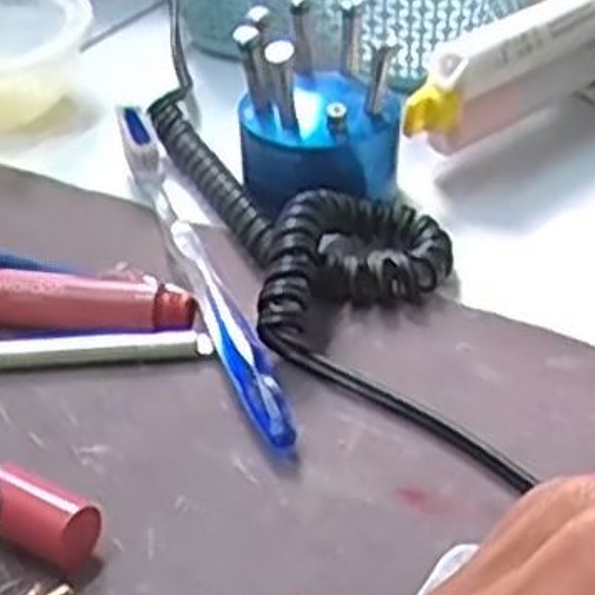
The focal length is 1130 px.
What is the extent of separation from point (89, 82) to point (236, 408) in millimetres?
259

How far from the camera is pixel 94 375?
344mm

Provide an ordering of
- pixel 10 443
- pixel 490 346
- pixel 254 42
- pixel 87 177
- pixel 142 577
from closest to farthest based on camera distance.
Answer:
pixel 142 577, pixel 10 443, pixel 490 346, pixel 254 42, pixel 87 177

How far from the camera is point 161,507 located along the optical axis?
0.300 m

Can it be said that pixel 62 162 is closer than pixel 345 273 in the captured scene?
No

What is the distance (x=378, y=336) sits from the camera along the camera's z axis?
36.1cm

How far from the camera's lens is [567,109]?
19.65 inches

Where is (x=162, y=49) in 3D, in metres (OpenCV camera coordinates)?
(-0.062, -0.114, 0.525)

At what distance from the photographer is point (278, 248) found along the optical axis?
14.06 inches

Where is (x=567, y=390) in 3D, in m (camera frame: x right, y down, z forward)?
(0.080, 0.028, 0.336)

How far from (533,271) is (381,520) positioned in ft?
1.032

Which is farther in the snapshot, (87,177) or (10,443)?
(87,177)

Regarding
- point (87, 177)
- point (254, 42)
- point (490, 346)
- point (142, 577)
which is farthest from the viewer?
point (87, 177)

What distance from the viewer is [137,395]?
337 mm

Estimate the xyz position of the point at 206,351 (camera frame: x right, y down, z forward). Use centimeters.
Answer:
(-2.8, 1.7, 35.0)

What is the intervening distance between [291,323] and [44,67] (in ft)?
0.611

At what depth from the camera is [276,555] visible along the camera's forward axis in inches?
11.26

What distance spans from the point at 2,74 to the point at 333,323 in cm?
19.2

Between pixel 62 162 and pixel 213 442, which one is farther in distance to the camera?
pixel 62 162

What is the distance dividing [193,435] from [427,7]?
231mm

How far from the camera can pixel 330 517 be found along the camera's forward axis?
297 millimetres

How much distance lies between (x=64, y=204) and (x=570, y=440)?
0.212 metres

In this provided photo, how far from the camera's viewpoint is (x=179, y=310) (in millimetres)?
350
